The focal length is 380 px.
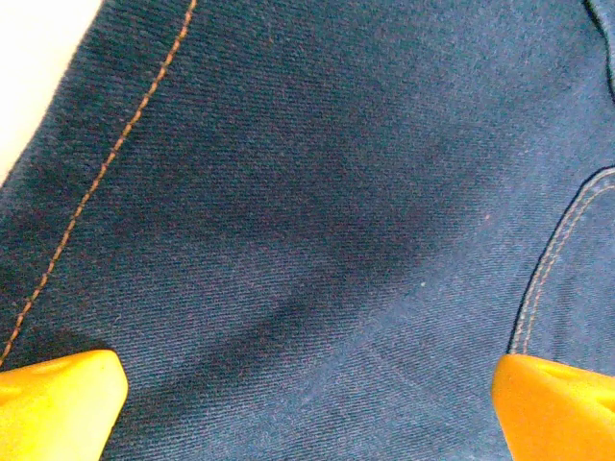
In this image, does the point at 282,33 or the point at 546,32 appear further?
the point at 546,32

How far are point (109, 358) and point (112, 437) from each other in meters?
0.02

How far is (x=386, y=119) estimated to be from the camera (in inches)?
4.57

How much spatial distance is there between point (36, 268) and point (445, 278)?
126 mm

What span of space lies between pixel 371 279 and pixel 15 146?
96 mm

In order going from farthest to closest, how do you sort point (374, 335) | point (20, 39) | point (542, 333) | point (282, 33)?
1. point (542, 333)
2. point (374, 335)
3. point (282, 33)
4. point (20, 39)

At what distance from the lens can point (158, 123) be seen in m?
0.09

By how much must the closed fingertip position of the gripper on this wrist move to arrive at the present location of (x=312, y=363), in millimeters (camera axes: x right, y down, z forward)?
(3, 4, 18)

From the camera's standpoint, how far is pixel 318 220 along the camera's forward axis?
0.361ft

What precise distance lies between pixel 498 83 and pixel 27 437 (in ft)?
0.54

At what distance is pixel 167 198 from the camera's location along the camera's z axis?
0.298ft

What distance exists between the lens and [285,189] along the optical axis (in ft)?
0.34

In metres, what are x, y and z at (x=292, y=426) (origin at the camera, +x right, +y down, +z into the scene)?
(-0.003, 0.060, 0.117)

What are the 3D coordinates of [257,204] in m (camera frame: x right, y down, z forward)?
(-0.012, -0.008, 0.100)

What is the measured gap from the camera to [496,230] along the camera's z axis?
0.15 meters

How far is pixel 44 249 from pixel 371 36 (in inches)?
3.96

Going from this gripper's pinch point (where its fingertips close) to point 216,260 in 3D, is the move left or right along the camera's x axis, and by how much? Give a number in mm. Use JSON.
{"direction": "left", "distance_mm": 23}

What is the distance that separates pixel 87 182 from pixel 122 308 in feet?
0.10

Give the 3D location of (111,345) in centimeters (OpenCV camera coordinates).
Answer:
(-4.5, 2.7, 9.0)

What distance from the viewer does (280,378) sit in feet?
0.35

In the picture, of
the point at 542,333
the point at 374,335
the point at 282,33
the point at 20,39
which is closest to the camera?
the point at 20,39

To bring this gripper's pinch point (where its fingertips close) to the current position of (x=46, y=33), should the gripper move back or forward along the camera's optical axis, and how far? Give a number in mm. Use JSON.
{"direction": "back", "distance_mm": 20}

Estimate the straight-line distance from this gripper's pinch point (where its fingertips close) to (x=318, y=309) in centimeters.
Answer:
2.1

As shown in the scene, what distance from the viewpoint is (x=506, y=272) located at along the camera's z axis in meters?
0.16

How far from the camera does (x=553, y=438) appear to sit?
73 mm

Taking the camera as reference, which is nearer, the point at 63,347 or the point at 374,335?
the point at 63,347

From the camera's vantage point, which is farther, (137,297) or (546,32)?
(546,32)
